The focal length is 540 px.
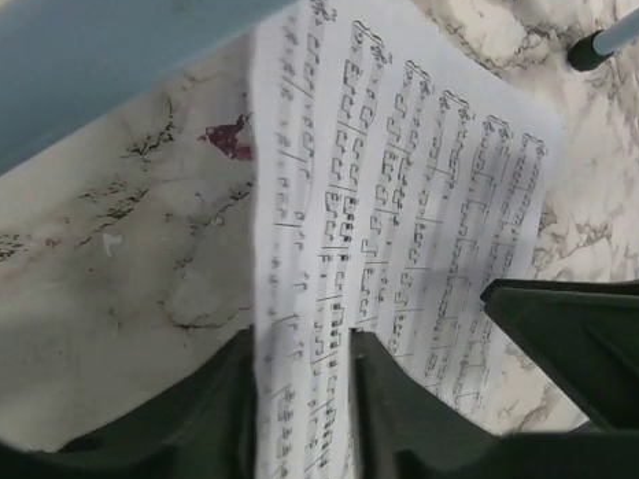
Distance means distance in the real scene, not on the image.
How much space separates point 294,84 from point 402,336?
0.138 meters

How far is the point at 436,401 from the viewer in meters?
0.091

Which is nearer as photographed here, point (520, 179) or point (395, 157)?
point (395, 157)

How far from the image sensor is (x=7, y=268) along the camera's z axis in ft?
0.438

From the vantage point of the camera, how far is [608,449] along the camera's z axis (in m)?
0.033

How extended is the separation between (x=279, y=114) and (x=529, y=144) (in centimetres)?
20.2

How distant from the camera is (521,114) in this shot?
0.308 m

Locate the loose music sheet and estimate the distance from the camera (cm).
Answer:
[402,234], 24.5 cm

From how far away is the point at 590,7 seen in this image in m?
0.344

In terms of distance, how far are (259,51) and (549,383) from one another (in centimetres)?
40.1

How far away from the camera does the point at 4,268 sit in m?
0.133

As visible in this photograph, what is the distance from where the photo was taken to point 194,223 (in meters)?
0.169

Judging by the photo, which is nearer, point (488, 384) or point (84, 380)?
point (84, 380)

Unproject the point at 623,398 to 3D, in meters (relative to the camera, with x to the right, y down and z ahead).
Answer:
(0.113, 0.059, 0.193)

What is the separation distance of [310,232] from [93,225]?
0.254 ft

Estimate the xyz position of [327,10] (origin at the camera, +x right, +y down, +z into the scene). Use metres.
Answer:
(0.003, -0.076, 0.184)

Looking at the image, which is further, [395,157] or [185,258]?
[395,157]

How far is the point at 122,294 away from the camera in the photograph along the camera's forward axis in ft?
0.514

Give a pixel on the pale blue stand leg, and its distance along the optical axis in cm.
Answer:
[93,34], 5.2 cm
